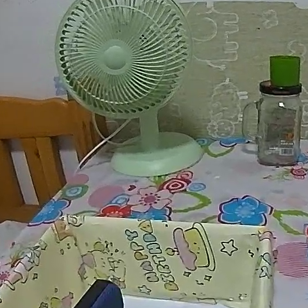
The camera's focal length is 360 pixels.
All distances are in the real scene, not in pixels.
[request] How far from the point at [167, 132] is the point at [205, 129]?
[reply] Roughly 8.1 cm.
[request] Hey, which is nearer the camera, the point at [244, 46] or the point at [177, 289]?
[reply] The point at [177, 289].
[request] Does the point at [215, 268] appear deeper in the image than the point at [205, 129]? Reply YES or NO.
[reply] NO.
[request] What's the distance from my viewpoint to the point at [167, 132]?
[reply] Roughly 73.5 cm.
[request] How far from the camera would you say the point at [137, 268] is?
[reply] Roughly 31.2 cm.
